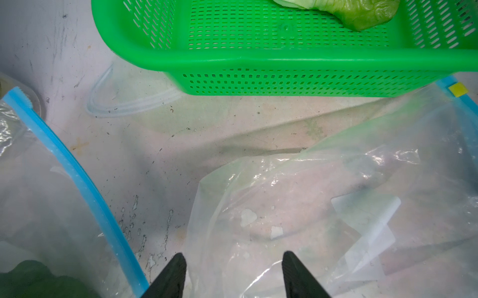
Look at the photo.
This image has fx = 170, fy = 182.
Which direction, left or right, do you sweep the cabbage at (361, 15) to get it farther from the gripper, as the camera sees it?
right
Pushing the cabbage at (361, 15) leftward: does that bring it nearer the image centre?
yes
